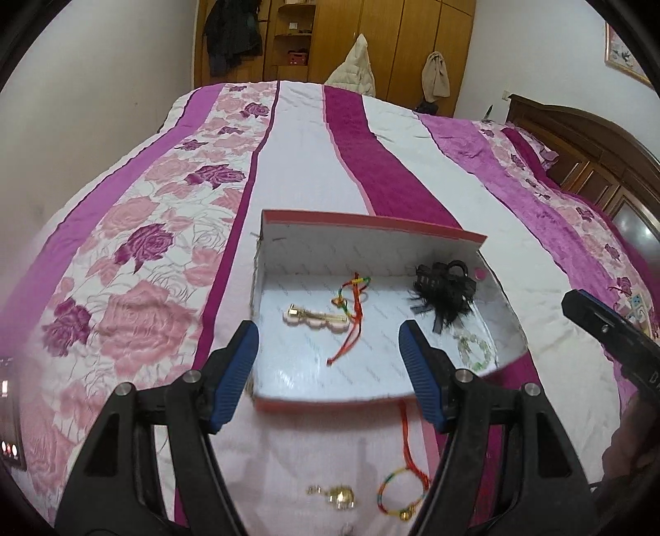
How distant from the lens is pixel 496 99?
1490 millimetres

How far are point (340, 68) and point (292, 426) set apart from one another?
2507mm

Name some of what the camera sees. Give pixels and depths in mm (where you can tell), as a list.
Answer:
- green bead bracelet (474, 349)
- pink hair clip (315, 317): 243 mm
- white box (330, 393)
- striped bedspread (309, 164): 532 mm
- red cord bracelet (351, 313)

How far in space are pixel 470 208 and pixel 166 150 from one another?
0.79 meters

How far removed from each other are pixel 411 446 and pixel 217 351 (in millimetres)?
185

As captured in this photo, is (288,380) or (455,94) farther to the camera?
(455,94)

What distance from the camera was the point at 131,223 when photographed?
1.008 feet

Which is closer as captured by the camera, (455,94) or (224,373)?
(224,373)

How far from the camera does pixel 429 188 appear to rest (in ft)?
1.78

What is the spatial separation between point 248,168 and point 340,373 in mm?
435

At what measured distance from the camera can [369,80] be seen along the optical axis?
1.91 meters

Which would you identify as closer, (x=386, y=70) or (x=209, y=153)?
(x=209, y=153)

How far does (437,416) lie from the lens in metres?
0.06

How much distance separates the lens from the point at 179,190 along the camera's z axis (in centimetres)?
38.5

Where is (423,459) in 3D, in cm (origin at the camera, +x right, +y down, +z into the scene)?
(8.4, 16.8, 15.6)

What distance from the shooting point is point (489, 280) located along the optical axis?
274 mm

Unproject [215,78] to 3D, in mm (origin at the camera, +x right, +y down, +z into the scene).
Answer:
(-1273, -2122, 2149)

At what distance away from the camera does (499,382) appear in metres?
0.21
